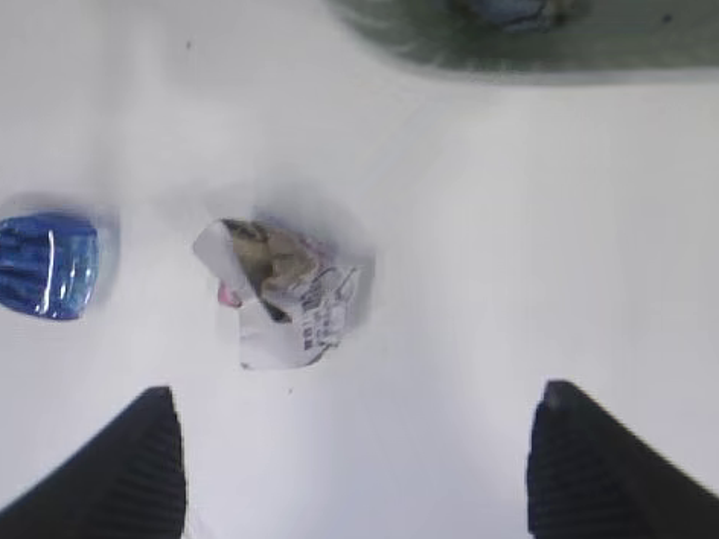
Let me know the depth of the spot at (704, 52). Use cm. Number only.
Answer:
23.6
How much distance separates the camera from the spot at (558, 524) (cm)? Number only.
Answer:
10.6
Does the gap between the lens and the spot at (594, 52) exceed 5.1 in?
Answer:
yes
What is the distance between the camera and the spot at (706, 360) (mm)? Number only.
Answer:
254
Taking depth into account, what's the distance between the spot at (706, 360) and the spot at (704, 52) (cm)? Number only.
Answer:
10.1
